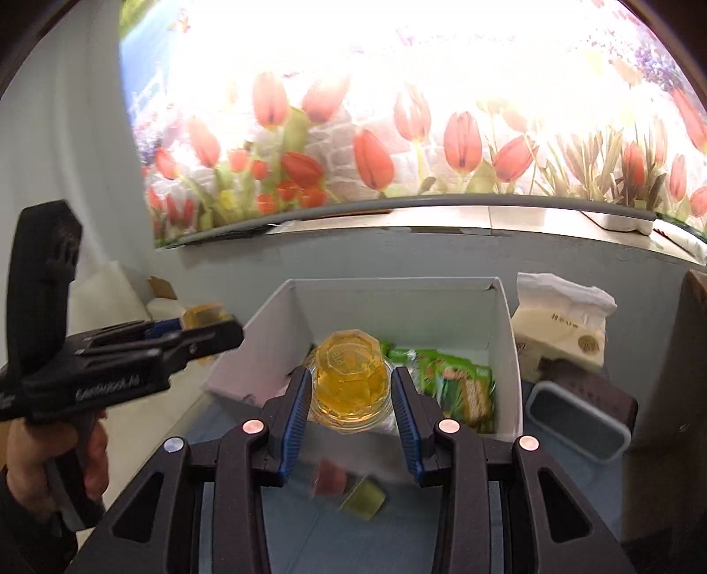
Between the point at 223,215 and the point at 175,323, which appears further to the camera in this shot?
the point at 223,215

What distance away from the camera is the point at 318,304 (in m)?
0.399

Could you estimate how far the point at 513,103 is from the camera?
252mm

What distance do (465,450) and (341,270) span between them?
1.702 ft

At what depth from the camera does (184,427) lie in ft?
2.225

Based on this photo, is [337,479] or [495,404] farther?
[495,404]

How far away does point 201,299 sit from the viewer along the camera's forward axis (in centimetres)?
91.5

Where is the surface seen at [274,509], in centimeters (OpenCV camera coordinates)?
(-8.0, 22.2, 22.6)

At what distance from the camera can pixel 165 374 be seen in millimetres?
101

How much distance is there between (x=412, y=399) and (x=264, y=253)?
61.3cm

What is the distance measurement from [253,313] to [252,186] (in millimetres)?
422

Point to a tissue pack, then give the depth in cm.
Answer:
(561, 322), 24.7 cm

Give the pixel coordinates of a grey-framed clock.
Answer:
(579, 420)

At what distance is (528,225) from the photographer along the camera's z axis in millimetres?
377

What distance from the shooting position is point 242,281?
737mm

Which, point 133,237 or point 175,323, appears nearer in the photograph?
point 175,323

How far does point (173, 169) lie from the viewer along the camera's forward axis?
0.524 m

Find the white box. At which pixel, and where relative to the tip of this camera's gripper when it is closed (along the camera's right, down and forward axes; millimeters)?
[398,287], offset (61, -58, 209)

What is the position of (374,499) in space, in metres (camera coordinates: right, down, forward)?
(0.023, 0.178, 0.202)

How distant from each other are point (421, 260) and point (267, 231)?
14.29 inches
